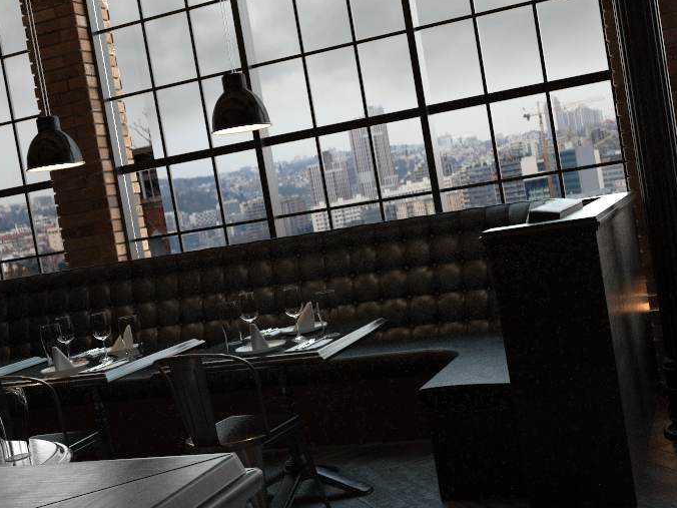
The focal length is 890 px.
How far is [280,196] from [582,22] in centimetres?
236

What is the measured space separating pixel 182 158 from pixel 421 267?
86.4 inches

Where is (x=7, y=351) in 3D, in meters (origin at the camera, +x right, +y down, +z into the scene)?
(-2.37, 0.70, 6.56)

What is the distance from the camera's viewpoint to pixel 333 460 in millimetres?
4819

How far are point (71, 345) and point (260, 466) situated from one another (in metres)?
3.06

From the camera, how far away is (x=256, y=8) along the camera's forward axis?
622 centimetres

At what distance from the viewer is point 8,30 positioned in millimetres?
7058

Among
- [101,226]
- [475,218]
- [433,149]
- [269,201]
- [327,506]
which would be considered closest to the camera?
[327,506]

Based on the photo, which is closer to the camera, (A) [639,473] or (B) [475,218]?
(A) [639,473]

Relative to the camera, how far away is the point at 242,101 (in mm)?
4116

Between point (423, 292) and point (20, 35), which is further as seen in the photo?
point (20, 35)

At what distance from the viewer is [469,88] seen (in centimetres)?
570

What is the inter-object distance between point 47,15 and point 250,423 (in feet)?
13.3

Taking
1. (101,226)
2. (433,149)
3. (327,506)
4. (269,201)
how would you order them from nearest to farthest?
(327,506) → (433,149) → (269,201) → (101,226)

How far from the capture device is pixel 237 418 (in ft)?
13.6

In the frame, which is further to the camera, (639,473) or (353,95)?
(353,95)

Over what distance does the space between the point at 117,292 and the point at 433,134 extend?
7.92 ft

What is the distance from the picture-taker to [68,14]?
6586mm

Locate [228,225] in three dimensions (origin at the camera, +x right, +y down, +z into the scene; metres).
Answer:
(-0.79, -0.20, 6.49)

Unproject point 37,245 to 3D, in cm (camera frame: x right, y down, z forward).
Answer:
(-238, -7, 719)

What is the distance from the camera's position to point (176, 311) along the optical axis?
6010mm

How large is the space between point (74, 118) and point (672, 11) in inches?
167

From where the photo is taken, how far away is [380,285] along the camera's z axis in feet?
17.8
